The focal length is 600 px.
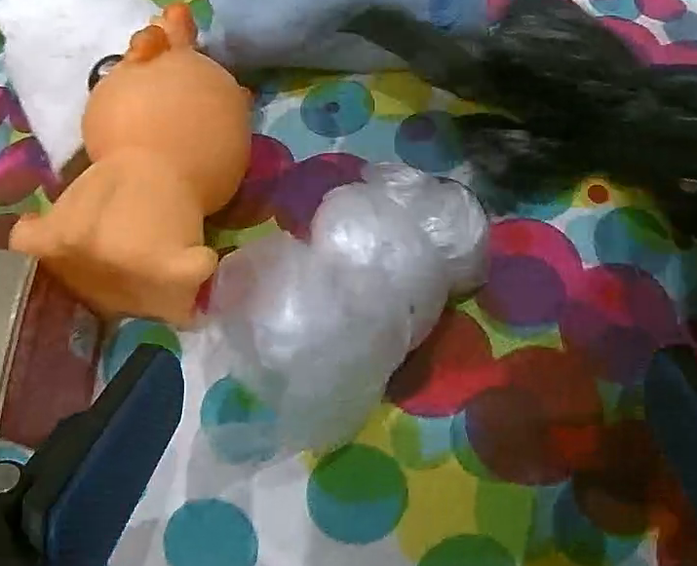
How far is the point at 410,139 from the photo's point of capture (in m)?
0.183

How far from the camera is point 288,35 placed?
0.174 metres

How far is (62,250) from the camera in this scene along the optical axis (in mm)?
129

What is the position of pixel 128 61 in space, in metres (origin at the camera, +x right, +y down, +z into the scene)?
(-0.058, -0.055, 0.140)

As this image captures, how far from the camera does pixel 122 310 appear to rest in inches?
6.27

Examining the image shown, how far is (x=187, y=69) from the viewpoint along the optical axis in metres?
0.143

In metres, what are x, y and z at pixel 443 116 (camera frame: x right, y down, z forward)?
(0.030, -0.053, 0.186)

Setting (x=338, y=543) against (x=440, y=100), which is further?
(x=440, y=100)

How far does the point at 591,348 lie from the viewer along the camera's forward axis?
14.9cm

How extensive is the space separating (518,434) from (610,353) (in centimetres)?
3.3

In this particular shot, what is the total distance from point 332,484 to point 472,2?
145 millimetres

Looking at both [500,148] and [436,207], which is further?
[500,148]

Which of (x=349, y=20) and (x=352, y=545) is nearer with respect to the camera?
(x=352, y=545)

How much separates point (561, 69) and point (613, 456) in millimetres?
101

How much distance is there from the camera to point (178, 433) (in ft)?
0.498

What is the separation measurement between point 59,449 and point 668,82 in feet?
0.555

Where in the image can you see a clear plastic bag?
(359, 283)

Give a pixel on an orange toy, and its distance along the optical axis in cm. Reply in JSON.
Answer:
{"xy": [154, 166], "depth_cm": 13.5}

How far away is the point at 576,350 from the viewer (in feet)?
0.491
